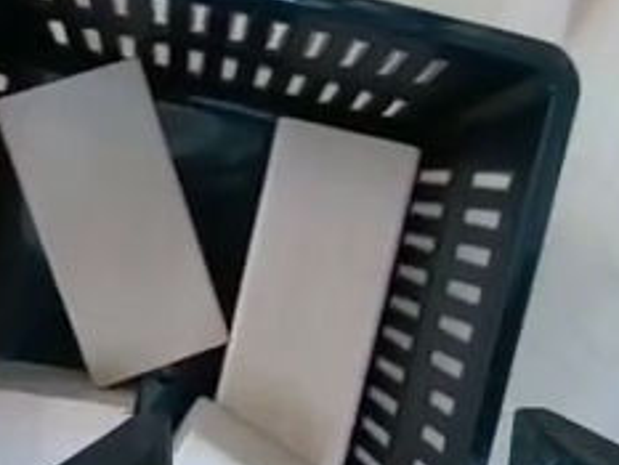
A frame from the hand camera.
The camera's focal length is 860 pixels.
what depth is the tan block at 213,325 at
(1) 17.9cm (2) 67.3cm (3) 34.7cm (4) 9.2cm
1

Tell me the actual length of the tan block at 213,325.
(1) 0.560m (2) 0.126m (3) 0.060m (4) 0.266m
3

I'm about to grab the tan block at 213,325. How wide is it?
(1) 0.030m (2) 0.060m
1

